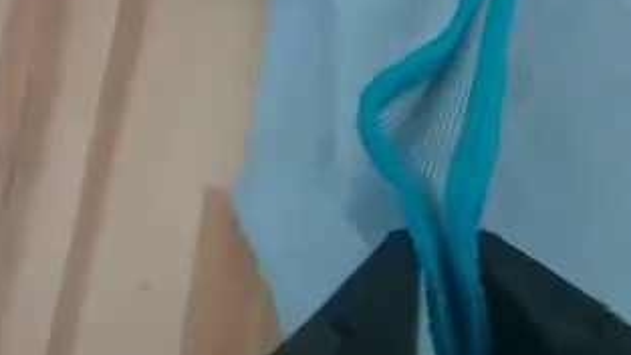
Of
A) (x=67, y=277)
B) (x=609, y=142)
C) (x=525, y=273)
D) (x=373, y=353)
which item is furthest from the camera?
(x=67, y=277)

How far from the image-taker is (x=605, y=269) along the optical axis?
0.20 m

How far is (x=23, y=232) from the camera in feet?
0.76

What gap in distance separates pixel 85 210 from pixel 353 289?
16.9cm

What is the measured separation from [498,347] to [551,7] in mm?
166

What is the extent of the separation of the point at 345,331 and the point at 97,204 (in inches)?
6.95

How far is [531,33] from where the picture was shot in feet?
0.71

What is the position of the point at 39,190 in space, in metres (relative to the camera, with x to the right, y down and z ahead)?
(-0.094, 0.004, 0.234)

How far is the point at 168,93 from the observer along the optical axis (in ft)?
0.77

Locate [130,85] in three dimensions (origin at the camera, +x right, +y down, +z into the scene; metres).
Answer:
(-0.065, -0.033, 0.237)

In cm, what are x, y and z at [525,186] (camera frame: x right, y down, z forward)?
(6.7, 0.3, 20.5)

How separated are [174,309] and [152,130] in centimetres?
6.1

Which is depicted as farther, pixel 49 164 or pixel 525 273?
pixel 49 164

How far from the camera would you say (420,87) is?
0.13 m

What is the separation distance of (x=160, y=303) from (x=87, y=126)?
68 mm

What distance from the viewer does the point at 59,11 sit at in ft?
0.82

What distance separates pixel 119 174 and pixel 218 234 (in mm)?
42

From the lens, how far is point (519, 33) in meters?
0.22

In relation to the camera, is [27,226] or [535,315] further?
[27,226]

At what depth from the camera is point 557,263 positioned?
0.20 m

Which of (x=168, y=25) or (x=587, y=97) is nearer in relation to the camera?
(x=587, y=97)

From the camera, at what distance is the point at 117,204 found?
228 millimetres

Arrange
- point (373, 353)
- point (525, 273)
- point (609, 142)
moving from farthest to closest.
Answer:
point (609, 142) > point (525, 273) > point (373, 353)
